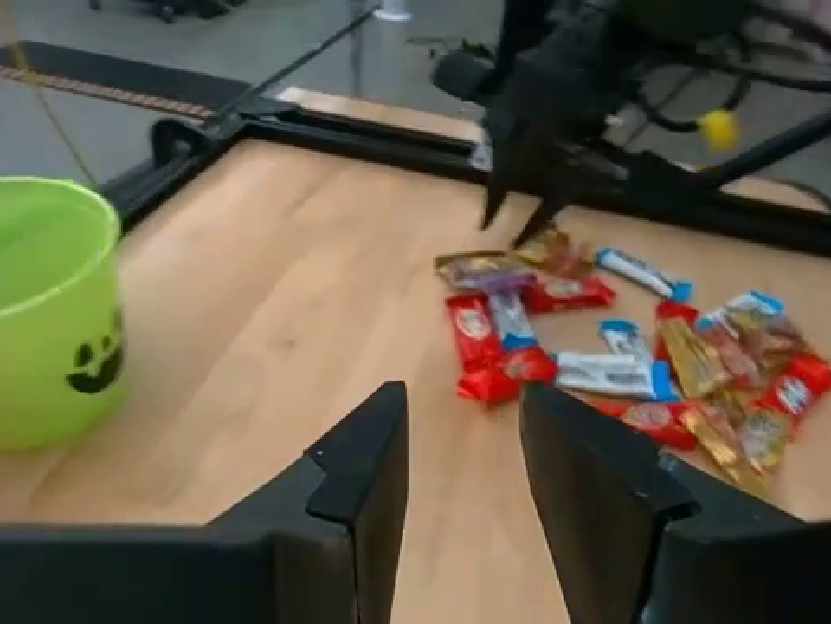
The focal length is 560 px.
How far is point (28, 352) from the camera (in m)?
0.292
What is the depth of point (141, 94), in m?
2.848
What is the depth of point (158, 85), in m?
2.949
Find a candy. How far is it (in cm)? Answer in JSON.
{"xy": [631, 267], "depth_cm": 53.4}
